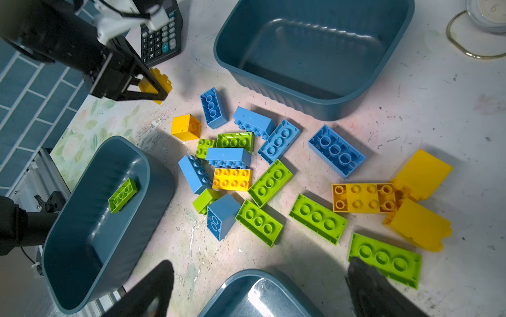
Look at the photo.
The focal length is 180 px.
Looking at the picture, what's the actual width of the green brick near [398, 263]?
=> My estimate is 0.029 m.
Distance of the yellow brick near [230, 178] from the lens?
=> Looks like 0.280 m.
